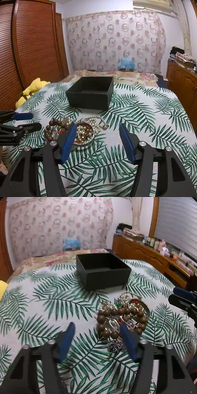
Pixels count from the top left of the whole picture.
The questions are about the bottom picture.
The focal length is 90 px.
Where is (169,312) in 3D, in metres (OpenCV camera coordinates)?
(0.208, 0.048, 0.211)

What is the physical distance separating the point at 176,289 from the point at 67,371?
26.6 cm

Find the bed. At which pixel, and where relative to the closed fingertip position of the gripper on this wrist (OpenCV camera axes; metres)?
(49, 303), offset (-0.115, -0.024, 0.071)

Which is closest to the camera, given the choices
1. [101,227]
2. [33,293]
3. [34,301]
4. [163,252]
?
[34,301]

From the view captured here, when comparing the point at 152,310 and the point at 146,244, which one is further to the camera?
the point at 146,244

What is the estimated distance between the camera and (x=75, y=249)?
173.1 cm

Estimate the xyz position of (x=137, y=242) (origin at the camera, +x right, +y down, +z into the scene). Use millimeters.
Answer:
(707, -988, 1420)

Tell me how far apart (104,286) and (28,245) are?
2.15 meters

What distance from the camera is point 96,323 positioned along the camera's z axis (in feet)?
0.58

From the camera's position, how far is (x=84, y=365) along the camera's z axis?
116 mm

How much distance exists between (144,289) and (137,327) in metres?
0.17

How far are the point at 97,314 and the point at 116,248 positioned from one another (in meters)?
2.21

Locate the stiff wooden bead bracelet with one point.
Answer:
(101, 319)

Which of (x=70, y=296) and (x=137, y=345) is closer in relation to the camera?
(x=137, y=345)

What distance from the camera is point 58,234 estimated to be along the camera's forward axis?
1.52m

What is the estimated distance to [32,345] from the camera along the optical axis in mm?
122

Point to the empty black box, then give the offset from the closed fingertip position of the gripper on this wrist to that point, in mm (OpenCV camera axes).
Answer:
(102, 271), offset (10, -97, 81)

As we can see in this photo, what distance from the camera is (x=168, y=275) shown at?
1.06 metres

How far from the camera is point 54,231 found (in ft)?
4.71

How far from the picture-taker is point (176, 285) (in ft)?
3.21
